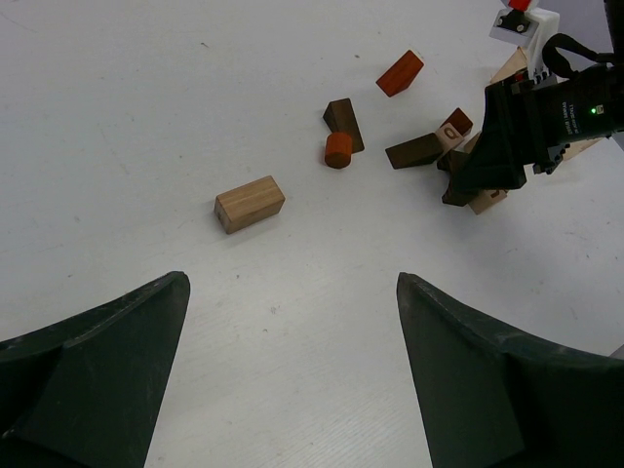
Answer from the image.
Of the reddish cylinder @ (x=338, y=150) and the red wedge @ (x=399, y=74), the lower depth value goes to the reddish cylinder.
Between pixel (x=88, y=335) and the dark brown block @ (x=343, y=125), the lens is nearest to pixel (x=88, y=335).
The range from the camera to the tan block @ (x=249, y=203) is 355 mm.
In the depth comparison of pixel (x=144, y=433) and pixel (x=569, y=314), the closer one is pixel (x=144, y=433).
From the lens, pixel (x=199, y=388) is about 309 mm away.
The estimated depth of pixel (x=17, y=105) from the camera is 360 mm.
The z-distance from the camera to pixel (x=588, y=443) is 53 mm.
